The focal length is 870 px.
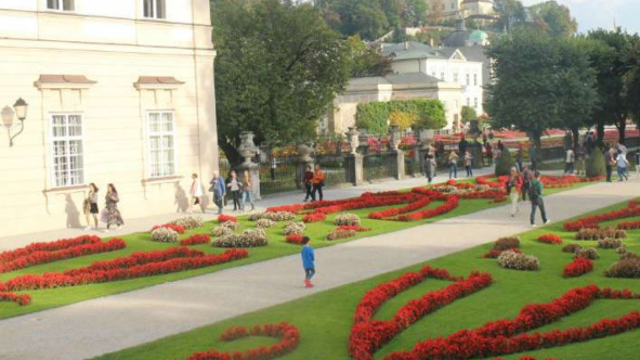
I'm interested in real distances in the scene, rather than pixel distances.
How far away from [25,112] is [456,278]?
1483 centimetres

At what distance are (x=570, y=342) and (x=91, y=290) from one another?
9793 mm

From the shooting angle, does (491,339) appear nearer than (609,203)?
Yes

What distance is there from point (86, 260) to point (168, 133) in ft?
33.7

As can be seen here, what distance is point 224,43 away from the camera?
42.5m

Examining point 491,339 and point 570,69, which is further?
point 570,69

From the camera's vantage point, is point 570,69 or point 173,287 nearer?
point 173,287

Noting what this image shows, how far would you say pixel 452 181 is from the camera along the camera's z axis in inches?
1491

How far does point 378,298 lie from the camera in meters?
15.0

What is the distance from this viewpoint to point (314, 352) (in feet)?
39.9

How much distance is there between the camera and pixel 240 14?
147 ft

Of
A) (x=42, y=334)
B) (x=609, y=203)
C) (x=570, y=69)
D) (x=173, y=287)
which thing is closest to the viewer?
(x=42, y=334)

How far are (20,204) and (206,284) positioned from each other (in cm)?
1073

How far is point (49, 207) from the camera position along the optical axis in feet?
88.1

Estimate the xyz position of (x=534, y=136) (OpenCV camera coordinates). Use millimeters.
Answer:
(12631, -2584, 51079)

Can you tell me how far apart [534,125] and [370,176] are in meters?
12.9

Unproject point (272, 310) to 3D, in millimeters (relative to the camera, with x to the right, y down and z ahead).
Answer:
(-815, 2232, 14898)

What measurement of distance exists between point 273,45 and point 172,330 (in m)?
31.8

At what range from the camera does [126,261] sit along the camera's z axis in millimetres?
19830

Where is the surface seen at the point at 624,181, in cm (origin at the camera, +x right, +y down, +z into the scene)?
(1319, 7, 3754)

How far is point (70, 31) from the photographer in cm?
2756

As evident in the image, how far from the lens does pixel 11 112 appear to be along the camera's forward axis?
1012 inches

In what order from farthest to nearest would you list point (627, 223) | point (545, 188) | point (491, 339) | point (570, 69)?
point (570, 69) → point (545, 188) → point (627, 223) → point (491, 339)
